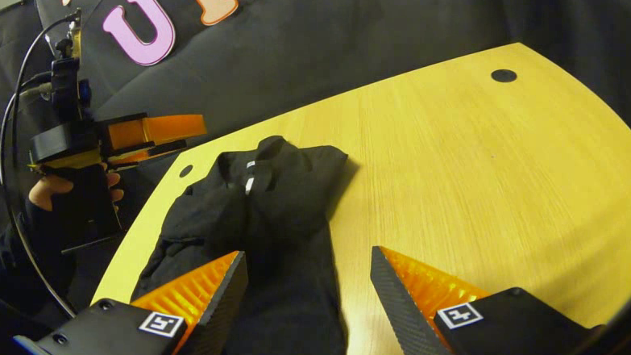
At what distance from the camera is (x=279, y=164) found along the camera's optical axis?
0.438 meters

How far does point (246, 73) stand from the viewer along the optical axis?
0.647 metres

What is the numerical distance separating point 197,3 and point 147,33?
22.9 centimetres

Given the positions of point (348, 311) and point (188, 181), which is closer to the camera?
point (348, 311)

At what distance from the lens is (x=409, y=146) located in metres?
0.360

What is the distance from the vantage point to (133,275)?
0.389m

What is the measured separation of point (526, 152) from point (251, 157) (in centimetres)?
49.4

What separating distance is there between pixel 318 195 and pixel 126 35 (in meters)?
0.872

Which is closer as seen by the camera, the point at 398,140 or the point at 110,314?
the point at 110,314

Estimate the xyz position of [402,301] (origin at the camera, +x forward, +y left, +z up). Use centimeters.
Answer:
(9.3, -3.6, -5.7)

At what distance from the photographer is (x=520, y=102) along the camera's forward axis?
30.7cm

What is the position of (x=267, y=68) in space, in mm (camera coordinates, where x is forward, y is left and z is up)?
(627, 121, 321)

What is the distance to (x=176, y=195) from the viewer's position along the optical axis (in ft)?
1.882

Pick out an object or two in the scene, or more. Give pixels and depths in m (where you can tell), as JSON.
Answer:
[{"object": "cable", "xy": [3, 158]}, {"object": "table", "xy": [497, 188], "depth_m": 0.243}, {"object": "garment", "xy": [271, 214], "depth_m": 0.353}]

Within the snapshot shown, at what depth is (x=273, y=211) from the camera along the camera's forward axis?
0.354 meters

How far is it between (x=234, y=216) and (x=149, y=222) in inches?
13.03

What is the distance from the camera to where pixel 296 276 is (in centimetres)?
27.8

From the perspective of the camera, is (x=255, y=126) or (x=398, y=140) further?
(x=255, y=126)
